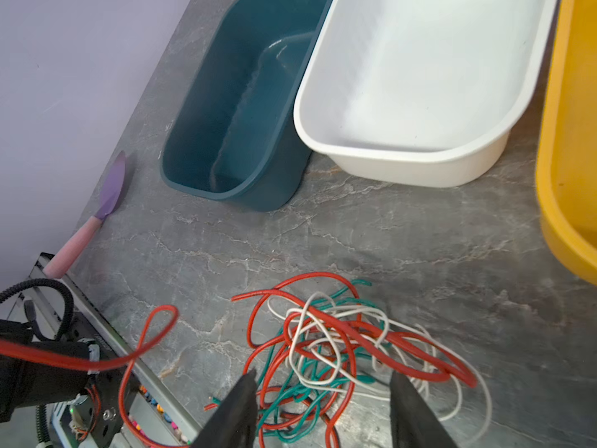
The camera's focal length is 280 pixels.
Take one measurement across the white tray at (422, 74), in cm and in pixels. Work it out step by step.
Actual span ≈ 16.1 cm
Opposite edges: (300, 86), (534, 86)
Apparent span = 534 − 300 = 234 px
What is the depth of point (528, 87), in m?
0.149
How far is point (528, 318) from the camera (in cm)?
17.5
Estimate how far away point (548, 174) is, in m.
0.134
